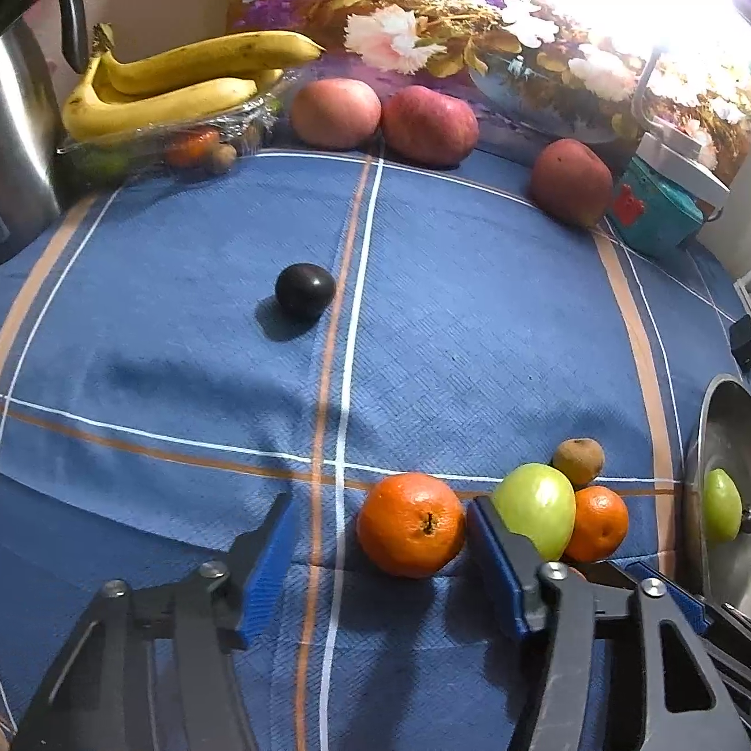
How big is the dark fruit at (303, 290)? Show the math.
Actual size ≈ 2.7 cm
Edges: (286, 312), (322, 267)
Apparent size = sqrt((322 - 286)^2 + (312 - 267)^2) = 58 px
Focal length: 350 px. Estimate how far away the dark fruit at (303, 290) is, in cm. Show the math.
Distance = focal length * actual size / apparent size = 350 * 2.7 / 58 = 16.3 cm
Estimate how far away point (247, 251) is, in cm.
17.7
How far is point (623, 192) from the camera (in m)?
0.25
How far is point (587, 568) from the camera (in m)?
0.13
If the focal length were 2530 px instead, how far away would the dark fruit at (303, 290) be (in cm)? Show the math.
Distance = focal length * actual size / apparent size = 2530 * 2.7 / 58 = 117.8 cm
